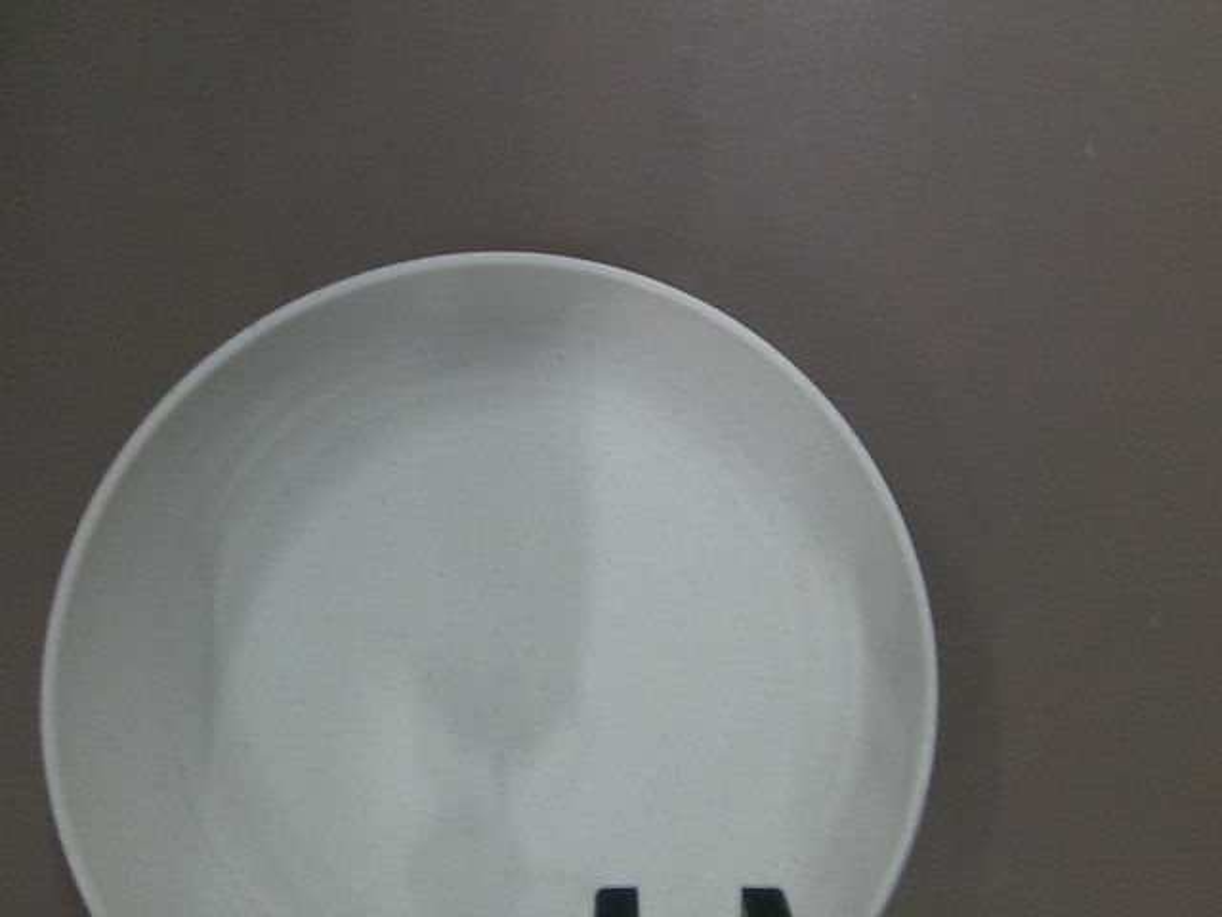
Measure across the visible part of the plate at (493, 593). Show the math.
True span ≈ 19.2 cm
Opposite edges: (60, 584), (921, 584)
Span in the image = 921 - 60 = 861 px
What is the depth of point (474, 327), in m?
0.21
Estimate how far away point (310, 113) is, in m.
0.23
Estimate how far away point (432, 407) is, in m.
0.22
